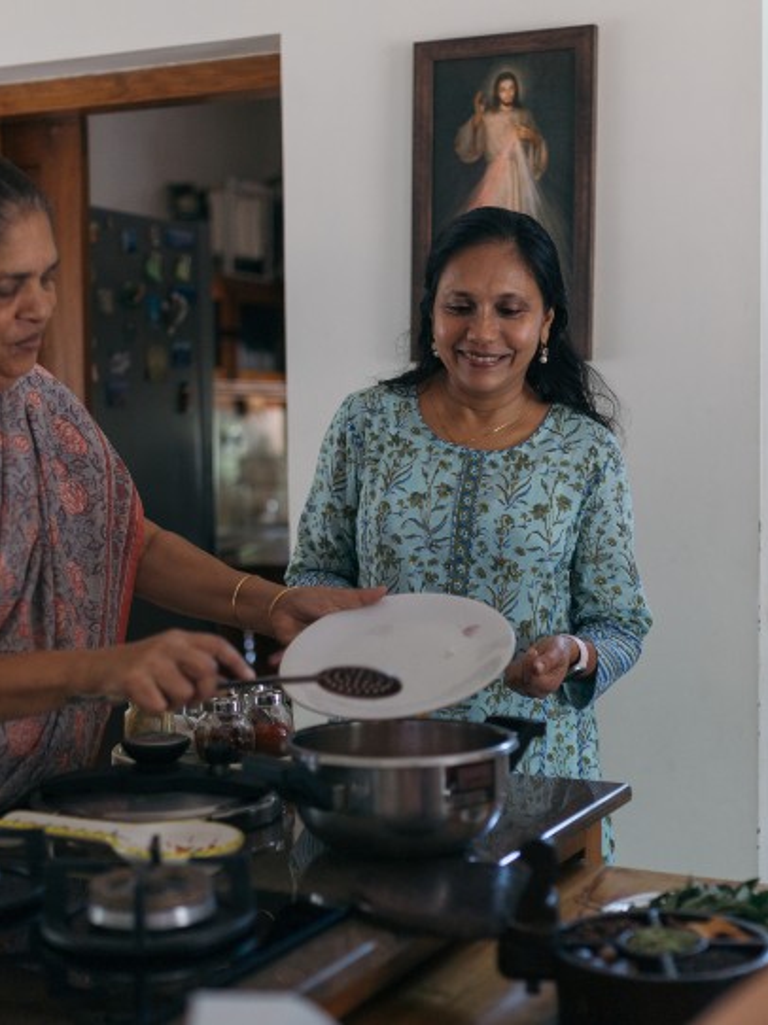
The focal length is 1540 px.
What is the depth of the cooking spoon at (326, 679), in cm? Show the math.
Opposite edges: (226, 681), (399, 692)
Physical span across the line of sight ≈ 17.0 cm
Span in the image = √((399 − 226)² + (692 − 681)²) = 173 px
Depth = focal length × physical span / span in the image = 1540 × 17.0 / 173 = 151.3 cm
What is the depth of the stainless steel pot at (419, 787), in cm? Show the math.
Opposite edges: (293, 756), (519, 747)
Physical span across the line of sight ≈ 19.4 cm
Span in the image = √((519 − 293)² + (756 − 747)²) = 226 px
Depth = focal length × physical span / span in the image = 1540 × 19.4 / 226 = 132.2 cm
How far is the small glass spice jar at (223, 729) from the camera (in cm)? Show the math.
Opposite edges: (223, 693), (223, 766)
Physical span across the line of sight ≈ 8.2 cm
Span in the image = 766 − 693 = 73 px
Depth = focal length × physical span / span in the image = 1540 × 8.2 / 73 = 173.0 cm
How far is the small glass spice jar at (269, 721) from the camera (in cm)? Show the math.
Opposite edges: (272, 686), (272, 755)
Physical span across the line of sight ≈ 7.9 cm
Span in the image = 755 − 686 = 69 px
Depth = focal length × physical span / span in the image = 1540 × 7.9 / 69 = 176.3 cm
